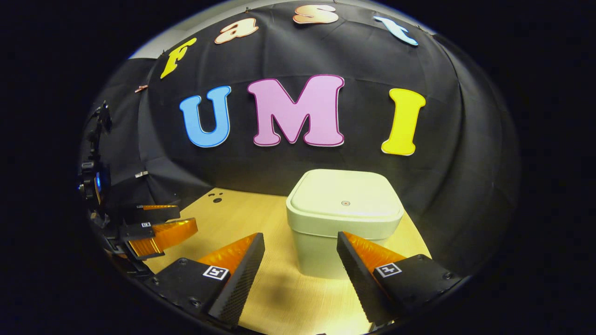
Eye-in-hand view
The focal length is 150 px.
[request] Please tell me the depth of the surface at (187, 138) as seen from the camera.
Options: 59.7 centimetres | 86.0 centimetres
[reply] 59.7 centimetres
[request] Which has the larger depth value, the surface at (371, 204) or the surface at (192, 120)?
Options: the surface at (192, 120) | the surface at (371, 204)
[reply] the surface at (192, 120)
[request] Q: distance between the surface at (192, 120) and the surface at (187, 138)?
Options: 27.4 centimetres | 13.3 centimetres | 6.4 centimetres
[reply] 13.3 centimetres
[request] Do you think the surface at (375, 143) or the surface at (345, 250) is closer to the camera?
Options: the surface at (345, 250) | the surface at (375, 143)
[reply] the surface at (345, 250)
[request] Going by depth from the camera, is the surface at (413, 232) the nearer one relative to the surface at (253, 177)?
Options: No | Yes
[reply] Yes
